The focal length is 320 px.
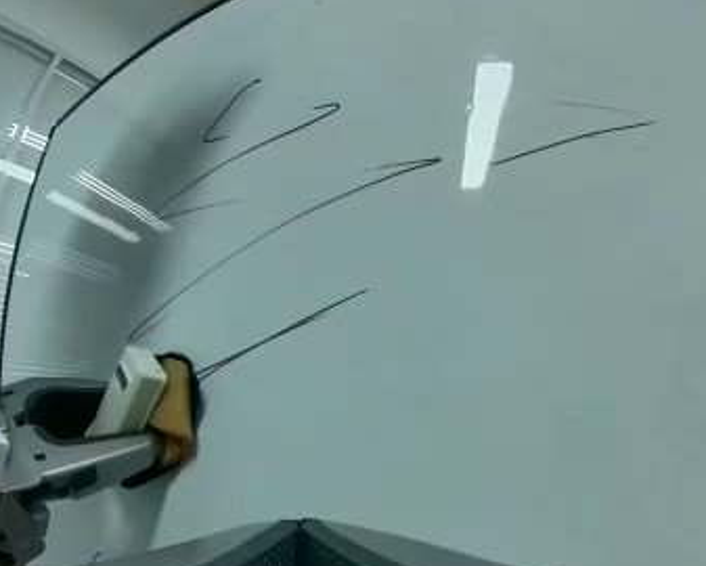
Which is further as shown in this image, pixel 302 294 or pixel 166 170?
pixel 166 170

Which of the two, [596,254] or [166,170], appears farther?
[166,170]

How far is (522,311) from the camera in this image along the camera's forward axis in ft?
0.56

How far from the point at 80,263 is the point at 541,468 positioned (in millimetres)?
511

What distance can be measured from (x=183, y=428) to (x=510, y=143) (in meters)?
0.30

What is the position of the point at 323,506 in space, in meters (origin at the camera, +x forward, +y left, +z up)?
(0.162, 0.016, -0.136)

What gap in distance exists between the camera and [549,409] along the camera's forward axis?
0.15m

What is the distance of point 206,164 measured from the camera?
29.5cm

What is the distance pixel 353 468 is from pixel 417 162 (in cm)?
20.6

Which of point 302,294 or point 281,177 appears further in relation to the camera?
point 281,177

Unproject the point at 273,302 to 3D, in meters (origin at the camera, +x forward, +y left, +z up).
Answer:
(0.219, 0.056, -0.013)

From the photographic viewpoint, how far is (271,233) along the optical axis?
0.786 feet

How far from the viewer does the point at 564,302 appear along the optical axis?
0.546 feet

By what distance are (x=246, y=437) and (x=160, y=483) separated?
0.343ft

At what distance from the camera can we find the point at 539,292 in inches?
6.79

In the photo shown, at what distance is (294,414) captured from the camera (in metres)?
0.19

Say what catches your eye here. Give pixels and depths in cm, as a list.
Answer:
- eraser (137, 397): 17.5 cm

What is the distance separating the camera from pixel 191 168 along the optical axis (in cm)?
30.1
